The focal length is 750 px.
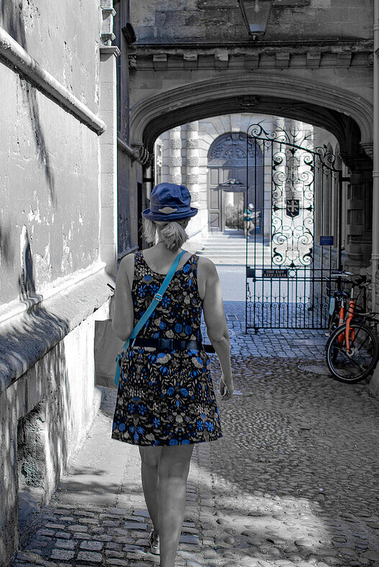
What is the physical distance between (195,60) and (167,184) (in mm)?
8642

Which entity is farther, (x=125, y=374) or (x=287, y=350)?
(x=287, y=350)

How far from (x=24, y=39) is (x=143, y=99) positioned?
7.53m

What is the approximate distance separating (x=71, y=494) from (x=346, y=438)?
2.74 metres

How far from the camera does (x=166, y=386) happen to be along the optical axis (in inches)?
134

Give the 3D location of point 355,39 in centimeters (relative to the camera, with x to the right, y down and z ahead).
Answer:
(248, -366, 1126)

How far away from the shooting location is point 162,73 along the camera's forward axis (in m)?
11.8

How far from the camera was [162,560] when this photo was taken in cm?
344

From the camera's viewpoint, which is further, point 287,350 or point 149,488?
point 287,350

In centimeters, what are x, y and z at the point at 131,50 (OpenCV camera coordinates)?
(-89, -360, 1153)

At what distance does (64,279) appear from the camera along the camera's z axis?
574cm

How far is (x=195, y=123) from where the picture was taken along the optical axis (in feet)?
118

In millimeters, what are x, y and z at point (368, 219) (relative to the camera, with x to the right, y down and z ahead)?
(3120, -1122, 13196)

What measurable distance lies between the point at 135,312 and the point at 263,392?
5.09 metres

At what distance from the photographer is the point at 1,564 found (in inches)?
137

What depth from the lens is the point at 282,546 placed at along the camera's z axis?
13.7 ft

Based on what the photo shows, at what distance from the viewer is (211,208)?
1569 inches

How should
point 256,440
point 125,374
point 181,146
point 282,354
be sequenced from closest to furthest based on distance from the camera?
1. point 125,374
2. point 256,440
3. point 282,354
4. point 181,146

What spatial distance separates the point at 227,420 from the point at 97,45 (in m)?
3.98

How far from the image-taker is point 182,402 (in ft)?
11.2

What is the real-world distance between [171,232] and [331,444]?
3500 mm

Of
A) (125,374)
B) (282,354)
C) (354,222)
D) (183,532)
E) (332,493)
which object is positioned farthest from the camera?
(354,222)

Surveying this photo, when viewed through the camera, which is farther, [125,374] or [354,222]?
[354,222]
